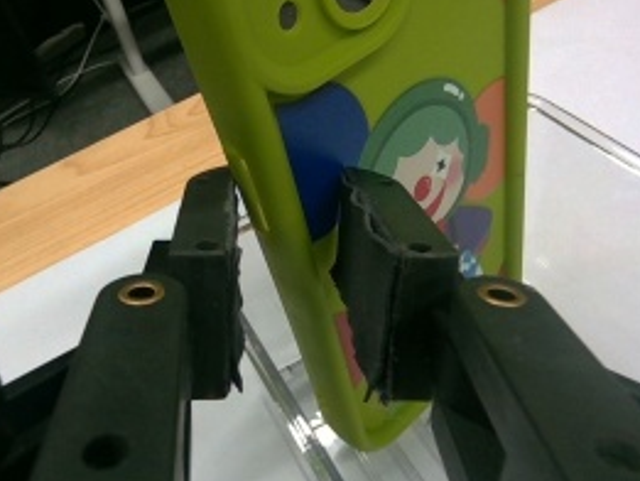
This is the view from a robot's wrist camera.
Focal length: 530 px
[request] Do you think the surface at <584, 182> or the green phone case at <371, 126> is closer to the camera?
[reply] the green phone case at <371, 126>
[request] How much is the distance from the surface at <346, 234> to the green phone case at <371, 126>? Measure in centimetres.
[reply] 2.4 cm
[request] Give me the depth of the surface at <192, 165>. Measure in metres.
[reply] 0.284 m
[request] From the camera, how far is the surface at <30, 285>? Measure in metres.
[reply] 0.216 m
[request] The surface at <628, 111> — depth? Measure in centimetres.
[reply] 25.1 cm
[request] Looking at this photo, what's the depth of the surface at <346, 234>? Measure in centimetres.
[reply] 10.2 cm
